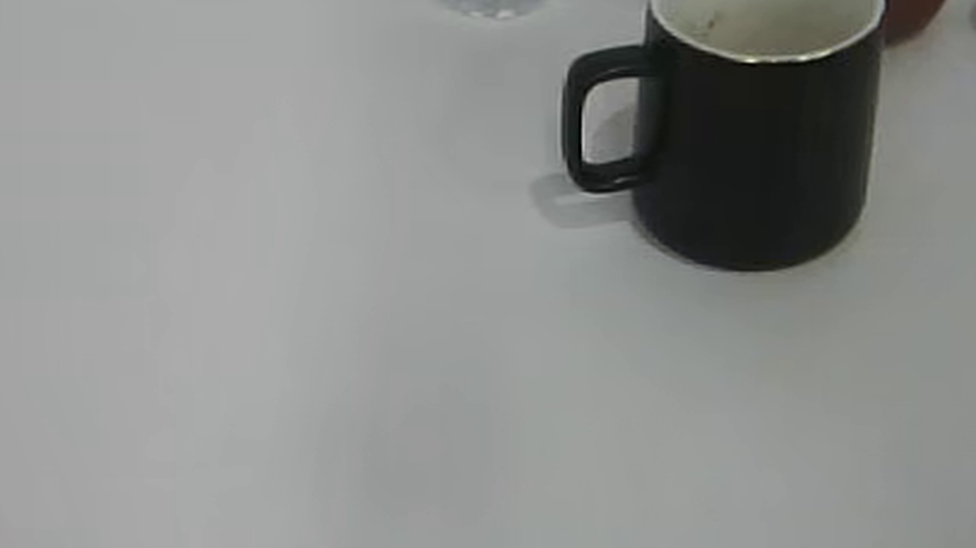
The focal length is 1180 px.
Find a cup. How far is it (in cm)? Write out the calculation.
Location: (758, 63)
Endpoints: (567, 84), (873, 118)
Span in pixels = sqrt((873 - 567)^2 + (118 - 84)^2) = 308 px
Physical span ≈ 10.9 cm
Distance from the camera = focal length * physical span / span in pixels = 1180 * 10.9 / 308 = 41.8 cm
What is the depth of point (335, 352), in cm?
41.9
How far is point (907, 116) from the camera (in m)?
0.505
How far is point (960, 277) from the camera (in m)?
0.435
